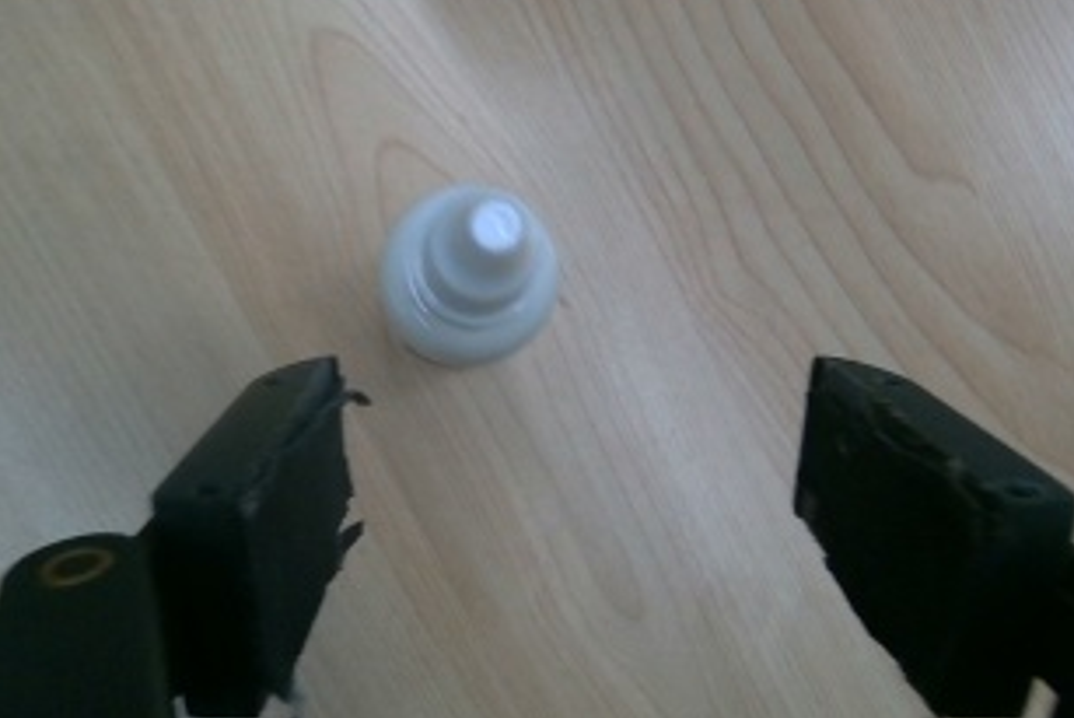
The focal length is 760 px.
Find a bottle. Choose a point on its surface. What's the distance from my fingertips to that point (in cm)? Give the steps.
Where the fingertips would meet: at (572, 425), depth ≈ 11.2 cm
Bottle: at (470, 271), depth ≈ 10.2 cm
Ahead = object depth − fingertip depth = 10.2 − 11.2 = -1.0 cm
Right of the fingertips ≈ -1.4 cm
Down from the fingertips ≈ -2.1 cm
Distance = √(ahead² + right² + down²) = √((-1.0)² + (-1.4)² + (-2.1)²) = 2.7 cm
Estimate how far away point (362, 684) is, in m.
0.17
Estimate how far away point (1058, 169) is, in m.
0.20
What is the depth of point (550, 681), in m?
0.18
